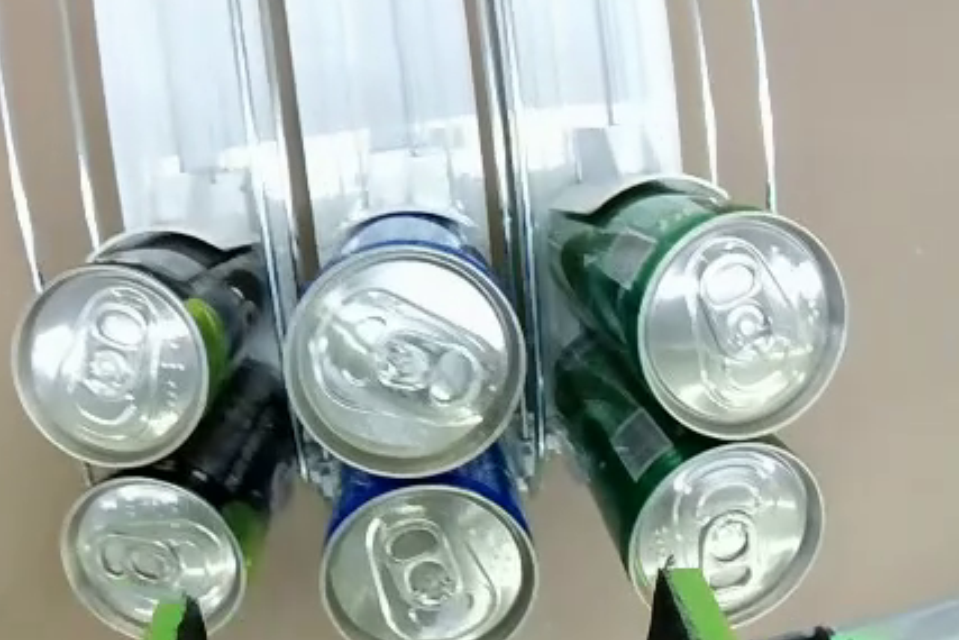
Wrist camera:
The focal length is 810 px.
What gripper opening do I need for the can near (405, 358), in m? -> Approximately 0.051 meters.
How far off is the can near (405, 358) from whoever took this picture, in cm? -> Somewhere near 17.1 centimeters.
